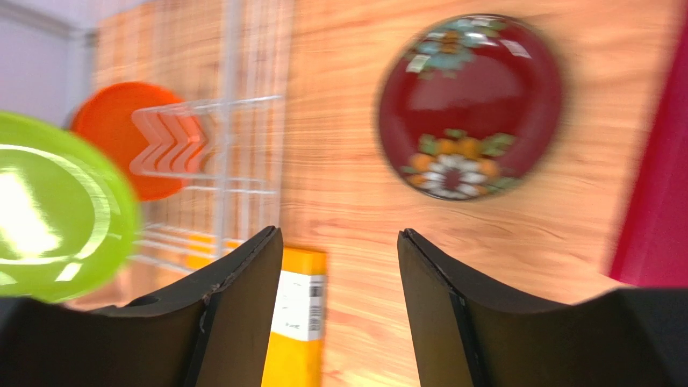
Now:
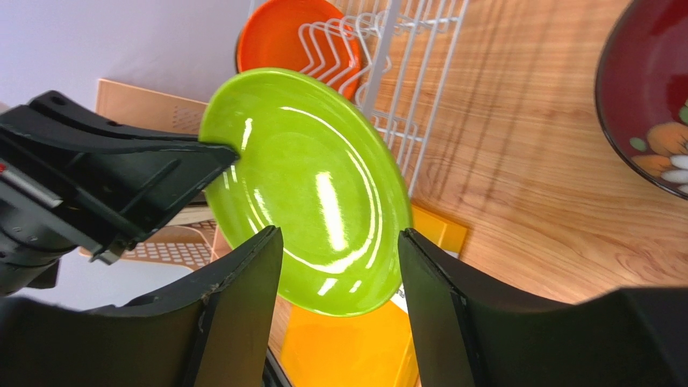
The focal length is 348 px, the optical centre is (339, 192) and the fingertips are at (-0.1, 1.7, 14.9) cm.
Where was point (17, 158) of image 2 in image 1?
out of view
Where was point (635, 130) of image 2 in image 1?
[401, 160]
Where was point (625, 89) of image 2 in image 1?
[393, 136]
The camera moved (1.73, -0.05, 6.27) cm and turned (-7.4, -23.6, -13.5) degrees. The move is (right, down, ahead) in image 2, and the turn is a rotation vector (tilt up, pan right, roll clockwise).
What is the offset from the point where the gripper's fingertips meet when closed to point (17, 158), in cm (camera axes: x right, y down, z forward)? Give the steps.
Match in image 1: out of view, so can't triangulate
Estimated depth ~ 18.2 cm
Right of the camera ~ -17.1 cm
Down from the camera ~ -1.8 cm
From the fingertips = (right, down, depth) - fingertips = (-17.1, -1.8, 18.2) - (-0.1, 1.7, 14.9) = (-17.0, -3.5, 3.3) cm
If I closed now, would that point be between the fingertips? no
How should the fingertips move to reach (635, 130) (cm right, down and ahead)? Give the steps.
Match in image 1: (401, 160)
Lens distortion: too large to triangulate
Estimated depth ~ 20.4 cm
Right of the camera ~ 17.6 cm
Down from the camera ~ -3.7 cm
From the fingertips = (right, down, depth) - fingertips = (17.6, -3.7, 20.4) - (-0.1, 1.7, 14.9) = (17.7, -5.4, 5.5) cm
If I closed now, would that point be between the fingertips? no
